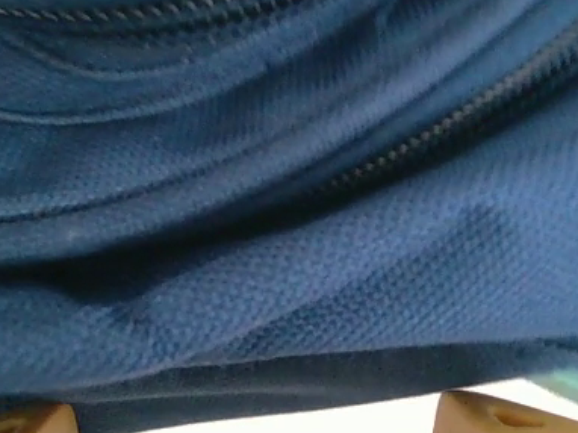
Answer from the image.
**What's the distance to point [484, 253] from the camera position?**
69 mm

**How long would a straight line from point [518, 177] to point [568, 188] be?**
6 mm

**If I'm looking through this camera, how far away is point [456, 102]?**
75 mm

**Point [456, 102] from point [335, 256], distance?**
25 mm

**What depth does the camera see point [568, 188] at?**
70 mm

**Calculate the distance from point [61, 242] to point [484, 253].**
51 mm

**depth of point [518, 177]**
70 mm

